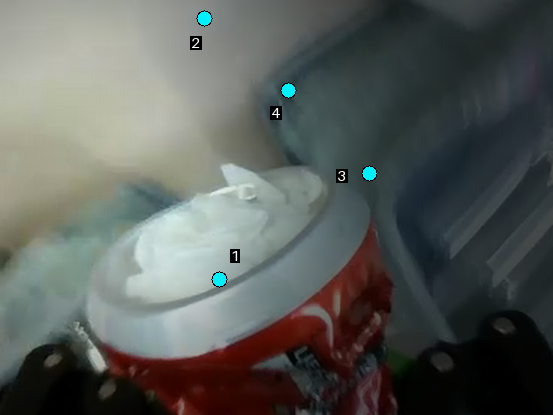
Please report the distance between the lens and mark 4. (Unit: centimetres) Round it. Around 27 centimeters.
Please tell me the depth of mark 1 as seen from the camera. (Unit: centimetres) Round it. 9 centimeters from the camera.
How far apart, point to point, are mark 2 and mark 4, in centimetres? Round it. It's about 6 centimeters.
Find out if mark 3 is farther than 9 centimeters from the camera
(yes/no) yes
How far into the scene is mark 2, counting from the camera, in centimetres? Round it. The depth is 25 centimeters.
